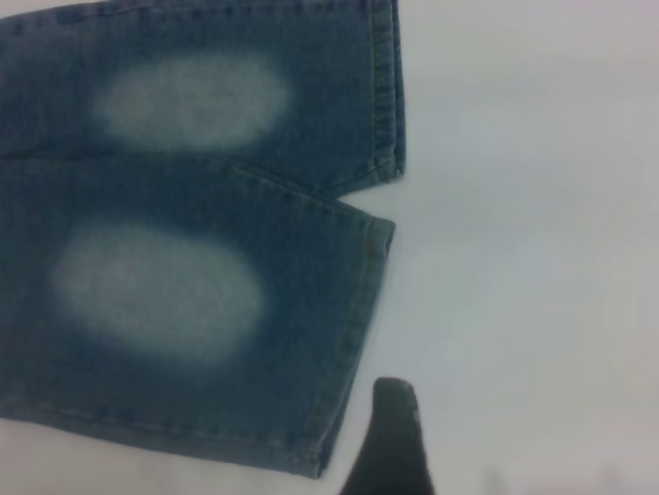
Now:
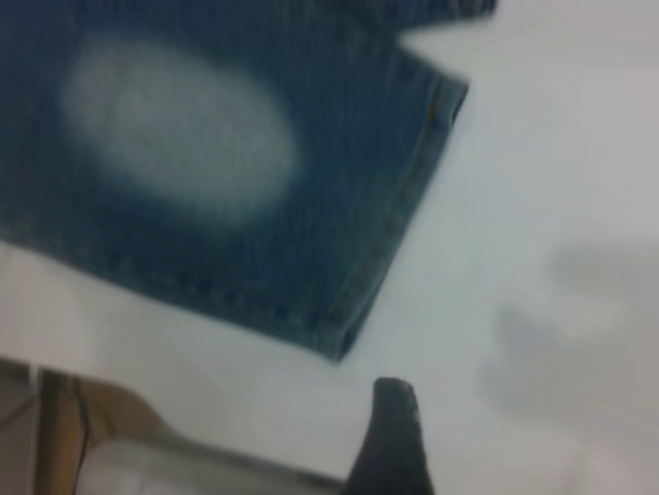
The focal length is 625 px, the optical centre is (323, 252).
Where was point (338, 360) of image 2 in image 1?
[318, 475]
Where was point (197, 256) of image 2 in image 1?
[179, 398]
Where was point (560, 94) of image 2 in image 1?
[467, 223]
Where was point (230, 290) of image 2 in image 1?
[211, 425]
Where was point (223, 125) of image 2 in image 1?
[197, 282]
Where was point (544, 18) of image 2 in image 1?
[443, 171]
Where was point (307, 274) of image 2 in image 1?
[281, 398]
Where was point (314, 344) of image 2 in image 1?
[294, 463]
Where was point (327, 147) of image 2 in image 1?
[288, 287]
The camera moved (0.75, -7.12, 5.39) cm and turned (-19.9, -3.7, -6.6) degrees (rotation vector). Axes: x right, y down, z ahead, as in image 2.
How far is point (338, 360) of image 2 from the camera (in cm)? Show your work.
Match in image 1: (318, 475)
Lens distortion: small
Without the rotation = (318, 475) rotated by (19.9, 3.7, 6.6) degrees = (346, 250)
Parallax in y = 250 - 360 = -110 px
Pixels from centre = 250 - 252 = -2 px
Depth = (focal length · move down - pixels from centre · move ahead) / parallax = (625 · (-7.12) - (-2) · 5.39) / (-110) = (-4450 - (-10.78)) / (-110) = -4439.22 / (-110) = 40.4 cm
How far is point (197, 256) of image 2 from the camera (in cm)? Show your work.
Match in image 1: (179, 398)
Lens distortion: small
Without the rotation = (179, 398) rotated by (19.9, 3.7, 6.6) degrees = (220, 163)
Parallax in y = 163 - 256 = -93 px
Pixels from centre = 163 - 252 = -89 px
Depth = (focal length · move down - pixels from centre · move ahead) / parallax = (625 · (-7.12) - (-89) · 5.39) / (-93) = (-4450 - (-479.71)) / (-93) = -3970.29 / (-93) = 42.7 cm
